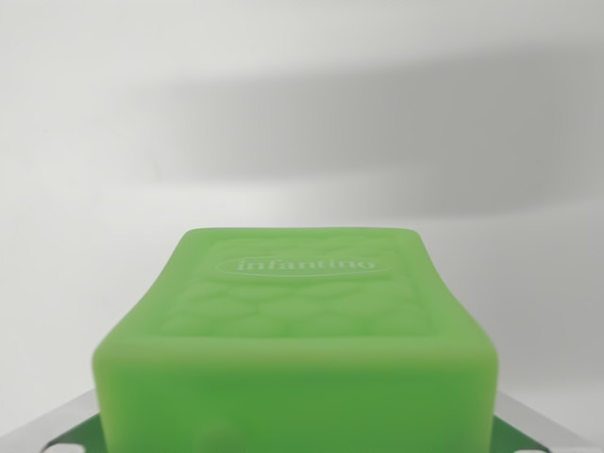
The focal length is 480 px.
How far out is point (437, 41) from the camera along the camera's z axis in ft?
0.720

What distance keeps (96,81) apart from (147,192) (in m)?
0.056

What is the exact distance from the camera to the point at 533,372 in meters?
0.266

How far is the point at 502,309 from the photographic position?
0.838ft

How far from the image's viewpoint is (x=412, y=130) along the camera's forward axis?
0.757 ft

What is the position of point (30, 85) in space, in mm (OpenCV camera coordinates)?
(-131, -67, 227)

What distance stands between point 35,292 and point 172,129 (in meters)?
0.116

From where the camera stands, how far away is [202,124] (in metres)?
0.231

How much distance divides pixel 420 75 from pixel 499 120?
0.044m

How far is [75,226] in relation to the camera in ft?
0.806

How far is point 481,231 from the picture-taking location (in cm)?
24.4

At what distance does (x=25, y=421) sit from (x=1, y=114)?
174mm

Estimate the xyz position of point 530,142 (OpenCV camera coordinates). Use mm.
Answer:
(107, -41, 231)

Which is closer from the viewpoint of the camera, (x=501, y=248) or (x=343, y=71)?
(x=343, y=71)

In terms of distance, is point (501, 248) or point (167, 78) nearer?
point (167, 78)

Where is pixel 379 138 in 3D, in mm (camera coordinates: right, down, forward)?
(34, -44, 232)

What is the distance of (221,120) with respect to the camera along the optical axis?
0.230m

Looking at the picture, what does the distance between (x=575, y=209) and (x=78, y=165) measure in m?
0.247

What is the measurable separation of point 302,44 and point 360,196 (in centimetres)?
7.7

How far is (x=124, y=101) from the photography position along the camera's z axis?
9.00 inches
